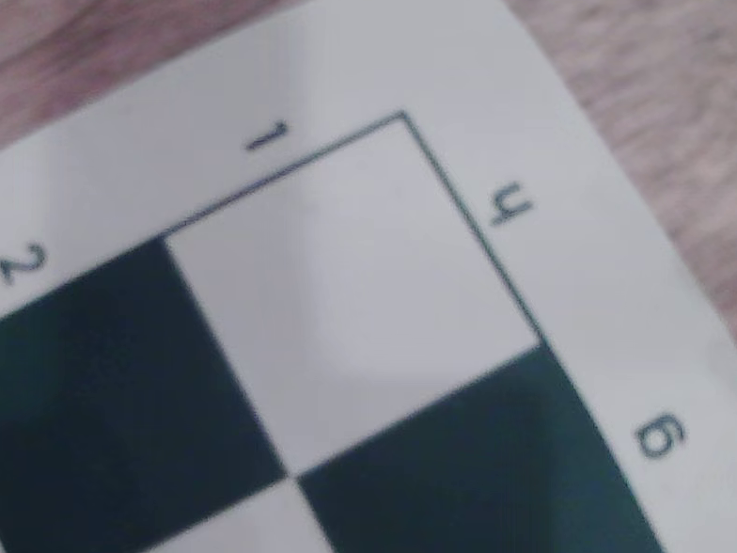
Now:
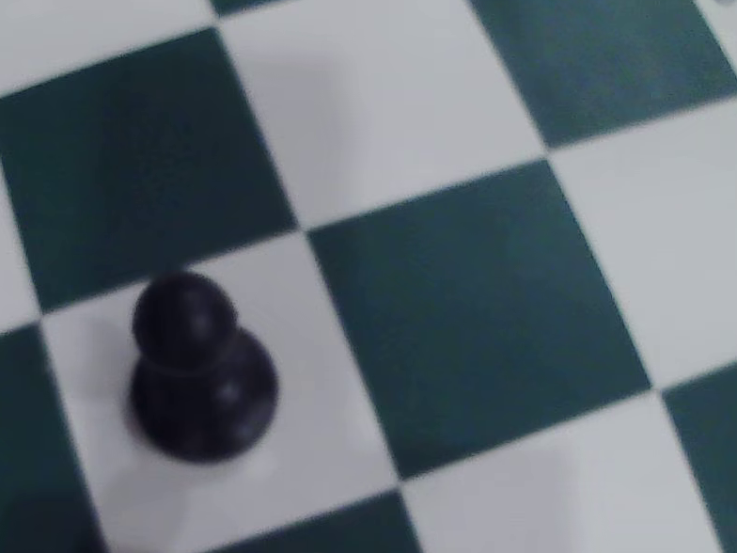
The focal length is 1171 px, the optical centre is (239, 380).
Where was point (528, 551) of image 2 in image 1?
out of view
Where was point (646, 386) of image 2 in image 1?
out of view
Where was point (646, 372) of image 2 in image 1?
out of view
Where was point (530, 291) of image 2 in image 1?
out of view
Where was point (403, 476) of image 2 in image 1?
out of view
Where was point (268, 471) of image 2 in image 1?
out of view
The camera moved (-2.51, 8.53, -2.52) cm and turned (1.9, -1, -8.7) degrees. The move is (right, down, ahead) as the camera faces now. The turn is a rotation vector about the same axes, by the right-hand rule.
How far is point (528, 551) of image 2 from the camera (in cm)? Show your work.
Match in image 1: out of view, so can't triangulate
Depth by eye: about 14.3 cm
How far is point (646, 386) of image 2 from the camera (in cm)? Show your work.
Match in image 1: out of view, so can't triangulate
Depth by eye: about 14.8 cm
